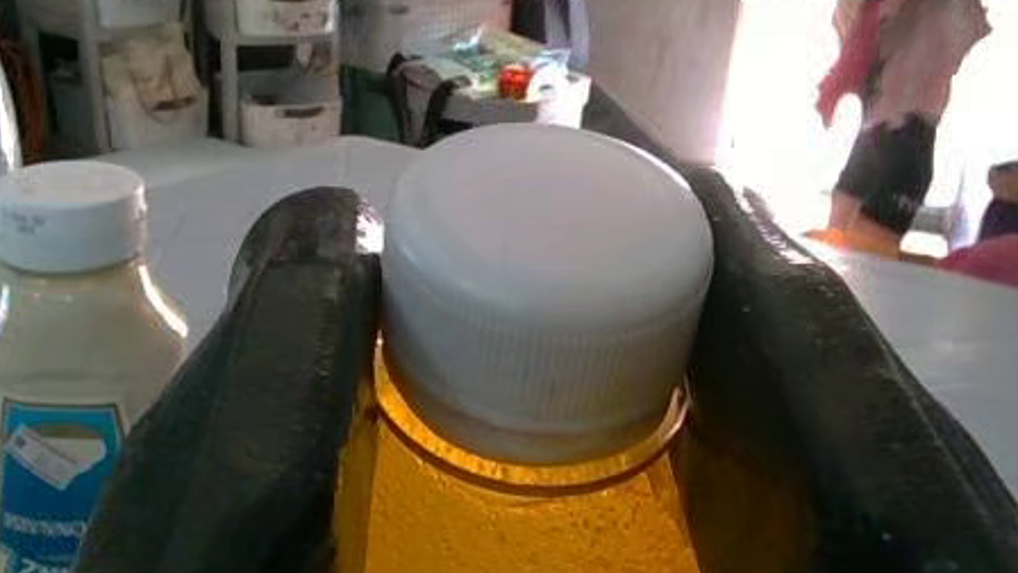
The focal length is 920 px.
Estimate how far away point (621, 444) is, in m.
0.075
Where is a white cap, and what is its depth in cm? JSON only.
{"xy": [546, 253], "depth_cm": 7.0}
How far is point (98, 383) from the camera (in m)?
0.247
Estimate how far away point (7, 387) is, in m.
0.247
